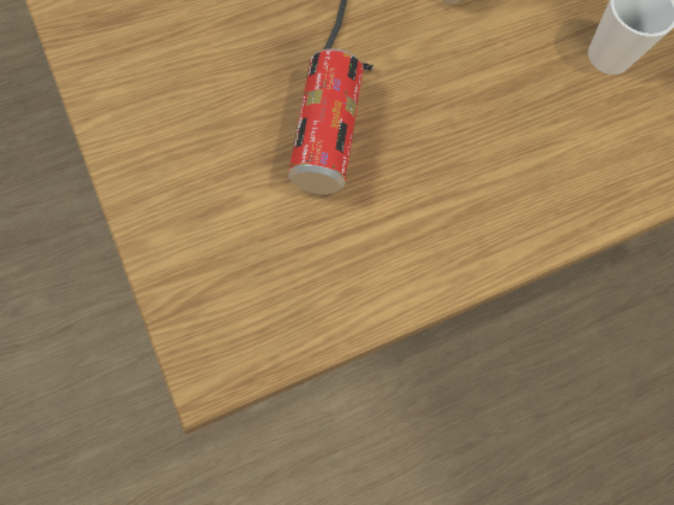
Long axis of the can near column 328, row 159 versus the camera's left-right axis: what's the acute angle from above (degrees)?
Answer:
82
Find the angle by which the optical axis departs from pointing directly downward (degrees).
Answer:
20
